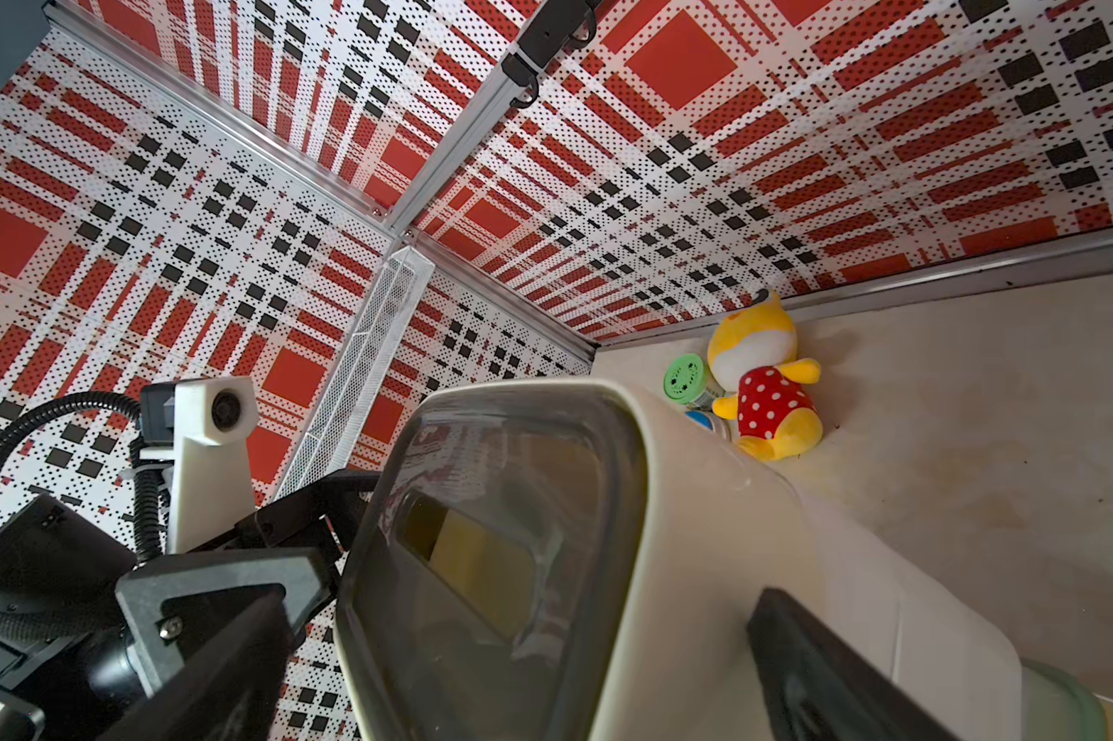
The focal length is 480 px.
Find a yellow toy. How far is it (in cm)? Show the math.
Pixel: (753, 346)
Edges: (724, 319), (805, 451)
Apparent span = sqrt((805 - 724)**2 + (451 - 319)**2) = 155 px
Physical span ~ 16.8 cm
Depth = focal length * physical span / apparent span = 480 * 16.8 / 155 = 52.0 cm
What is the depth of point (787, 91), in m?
0.418
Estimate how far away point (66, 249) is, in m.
0.614
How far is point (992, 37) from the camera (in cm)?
33.7
